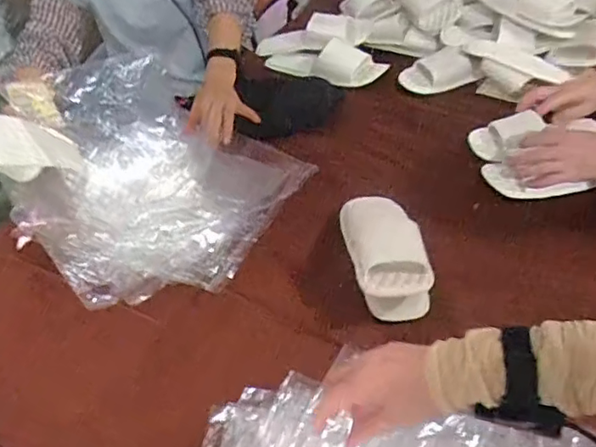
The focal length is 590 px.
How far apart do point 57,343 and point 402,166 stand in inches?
24.57

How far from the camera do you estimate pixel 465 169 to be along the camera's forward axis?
3.326 feet

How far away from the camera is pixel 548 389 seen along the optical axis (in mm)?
435

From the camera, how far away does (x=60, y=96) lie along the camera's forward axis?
100.4 cm

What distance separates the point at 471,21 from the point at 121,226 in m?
0.84

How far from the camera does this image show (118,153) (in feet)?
3.32

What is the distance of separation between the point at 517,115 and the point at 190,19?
2.481 feet

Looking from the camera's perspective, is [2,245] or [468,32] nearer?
[2,245]

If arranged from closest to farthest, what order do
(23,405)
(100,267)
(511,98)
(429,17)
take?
(23,405) < (100,267) < (511,98) < (429,17)

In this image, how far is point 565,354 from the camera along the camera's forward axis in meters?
0.43

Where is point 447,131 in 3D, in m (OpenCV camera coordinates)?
(0.269, -0.165, 1.056)

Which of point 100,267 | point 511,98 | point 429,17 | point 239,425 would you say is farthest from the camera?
point 429,17

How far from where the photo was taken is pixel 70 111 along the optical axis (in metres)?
1.01

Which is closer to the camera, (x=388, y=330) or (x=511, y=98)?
(x=388, y=330)

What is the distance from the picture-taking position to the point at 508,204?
3.026ft

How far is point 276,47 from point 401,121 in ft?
1.16

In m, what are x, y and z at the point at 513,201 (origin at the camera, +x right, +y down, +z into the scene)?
(0.336, -0.035, 0.920)

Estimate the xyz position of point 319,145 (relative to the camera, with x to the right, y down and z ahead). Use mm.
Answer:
(39, -141, 1065)

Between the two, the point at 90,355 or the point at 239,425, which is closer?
the point at 239,425

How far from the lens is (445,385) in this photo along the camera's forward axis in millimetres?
462

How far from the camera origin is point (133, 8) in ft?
4.54

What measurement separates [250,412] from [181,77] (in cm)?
96.1

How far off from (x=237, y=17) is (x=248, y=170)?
319 mm
